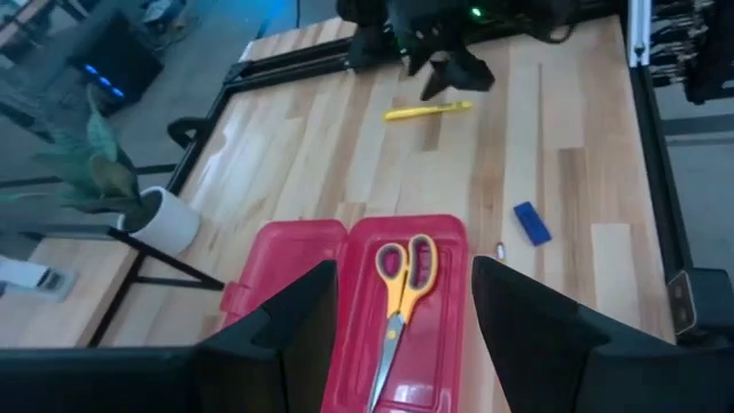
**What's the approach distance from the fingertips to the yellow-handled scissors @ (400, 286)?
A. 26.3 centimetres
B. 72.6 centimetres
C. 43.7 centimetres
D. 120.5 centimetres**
A.

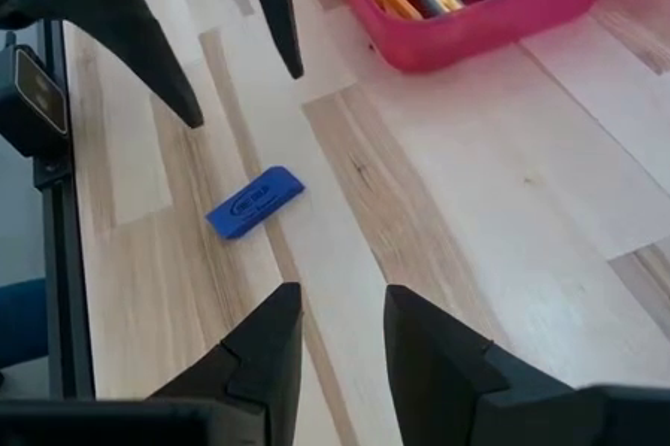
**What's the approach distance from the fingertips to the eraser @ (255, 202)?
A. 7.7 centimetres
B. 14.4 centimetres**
B.

